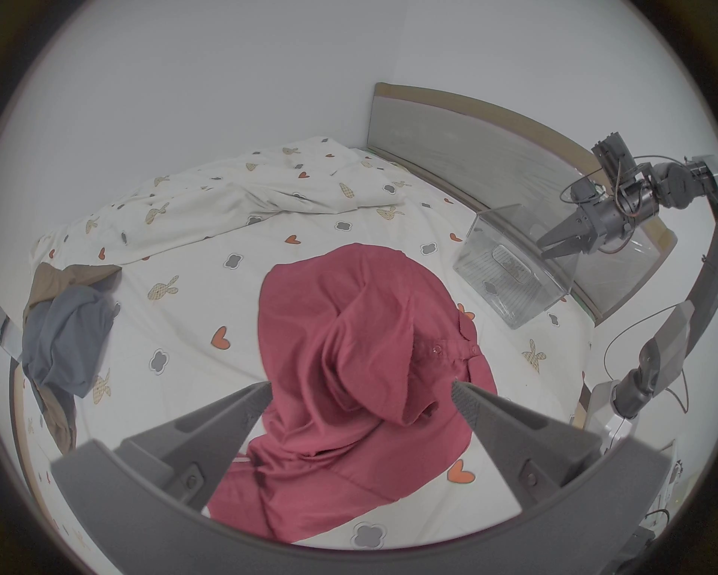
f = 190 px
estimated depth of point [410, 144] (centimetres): 83.0
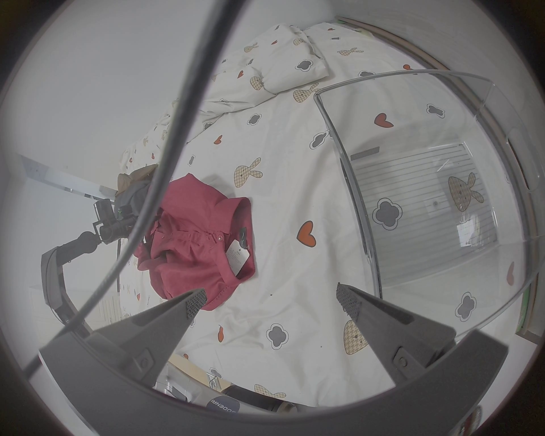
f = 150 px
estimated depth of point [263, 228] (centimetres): 28.4
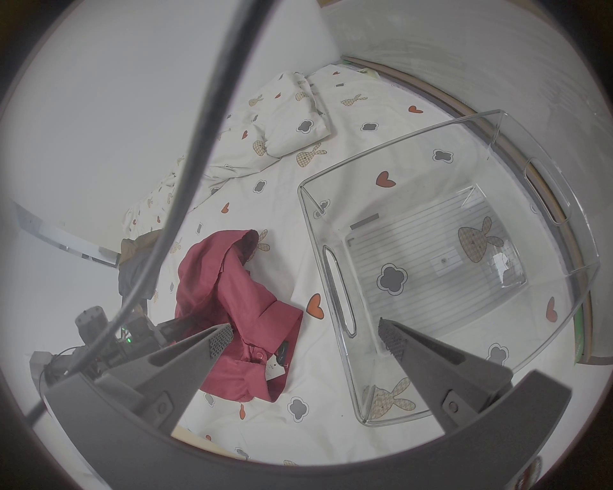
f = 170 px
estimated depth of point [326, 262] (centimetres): 14.3
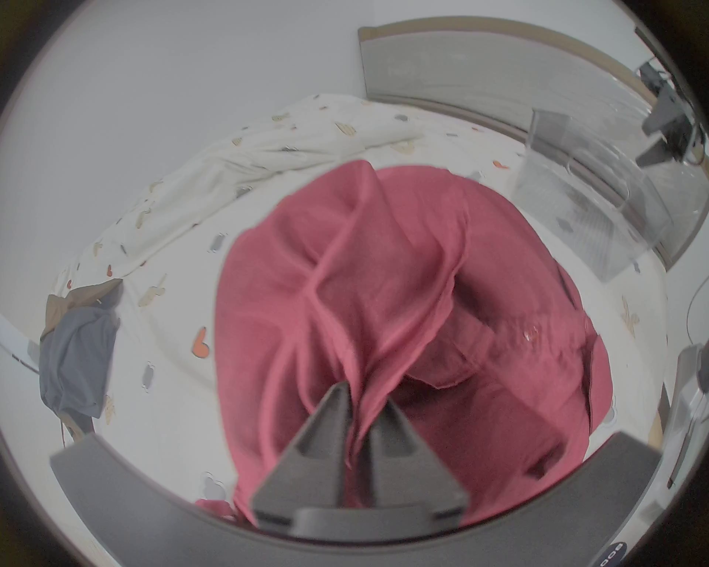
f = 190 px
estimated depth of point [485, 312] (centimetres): 12.5
